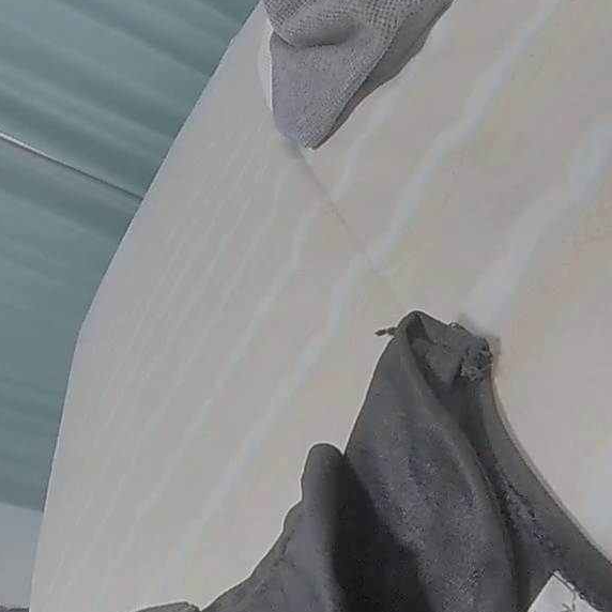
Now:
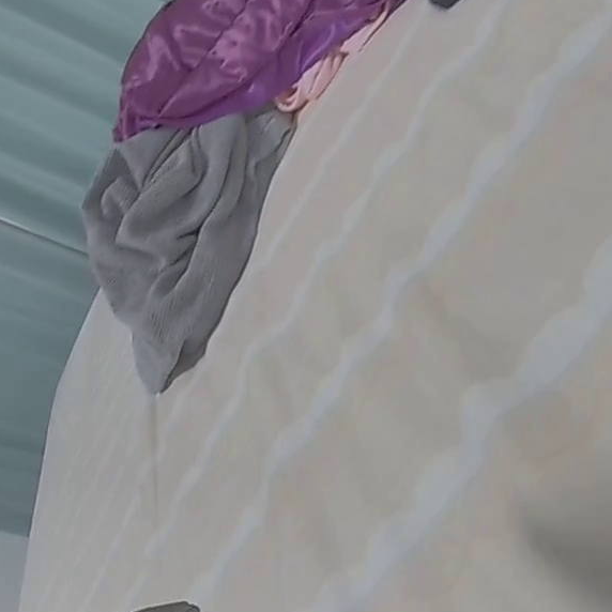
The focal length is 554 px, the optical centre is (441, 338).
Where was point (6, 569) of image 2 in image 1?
[17, 542]
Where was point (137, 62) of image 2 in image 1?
out of view
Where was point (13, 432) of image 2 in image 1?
[28, 395]
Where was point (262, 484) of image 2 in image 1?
out of view
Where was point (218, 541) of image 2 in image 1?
[573, 132]
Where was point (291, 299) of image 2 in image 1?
out of view
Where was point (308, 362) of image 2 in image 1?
out of view
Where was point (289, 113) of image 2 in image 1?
out of view
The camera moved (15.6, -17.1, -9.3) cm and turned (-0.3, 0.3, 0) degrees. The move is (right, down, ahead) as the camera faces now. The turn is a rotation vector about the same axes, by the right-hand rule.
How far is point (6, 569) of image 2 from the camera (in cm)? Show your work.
Match in image 1: (17, 542)
Lens distortion: too large to triangulate
Depth by eye ≈ 200.9 cm
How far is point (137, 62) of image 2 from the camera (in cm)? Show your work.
Match in image 1: out of view, so can't triangulate
Depth by eye ≈ 39.3 cm
